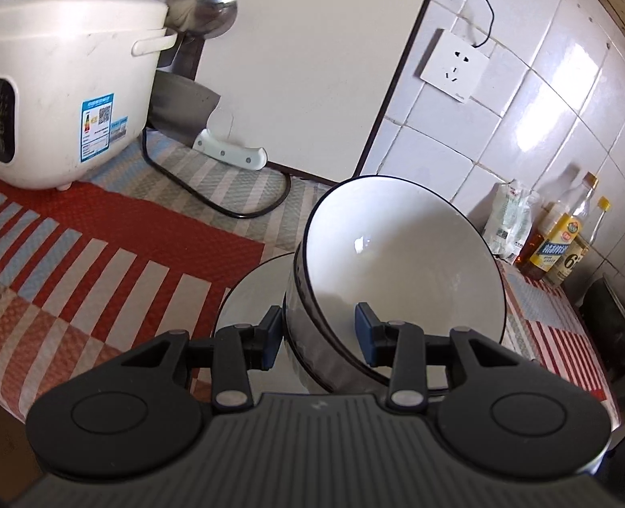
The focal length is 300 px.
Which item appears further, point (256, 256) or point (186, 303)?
point (256, 256)

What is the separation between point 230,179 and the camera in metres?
0.359

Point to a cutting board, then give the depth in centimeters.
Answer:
[306, 74], 34.0 centimeters

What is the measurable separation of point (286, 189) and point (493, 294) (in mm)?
292

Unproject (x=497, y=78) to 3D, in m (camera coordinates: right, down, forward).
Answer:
(0.285, -0.267, 0.338)

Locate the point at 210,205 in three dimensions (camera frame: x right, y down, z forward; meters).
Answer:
(-0.110, -0.052, 0.308)

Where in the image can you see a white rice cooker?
(65,94)

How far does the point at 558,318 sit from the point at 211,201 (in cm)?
64.6

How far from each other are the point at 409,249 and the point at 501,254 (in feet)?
1.364

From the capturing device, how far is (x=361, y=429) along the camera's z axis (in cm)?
5.3

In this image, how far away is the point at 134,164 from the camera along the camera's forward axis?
1.042ft

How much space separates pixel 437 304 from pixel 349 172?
11.06 inches

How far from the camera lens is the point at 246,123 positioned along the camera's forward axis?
1.241 ft

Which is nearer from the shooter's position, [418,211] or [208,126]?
[418,211]

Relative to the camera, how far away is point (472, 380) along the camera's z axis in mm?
63

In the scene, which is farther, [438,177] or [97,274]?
[438,177]

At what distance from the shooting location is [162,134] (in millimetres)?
384

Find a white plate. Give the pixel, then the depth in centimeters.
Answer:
(250, 299), 18.9 centimeters

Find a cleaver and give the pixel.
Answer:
[230,155]

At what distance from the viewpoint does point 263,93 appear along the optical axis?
355 mm

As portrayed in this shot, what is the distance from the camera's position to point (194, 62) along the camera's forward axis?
1.076 ft
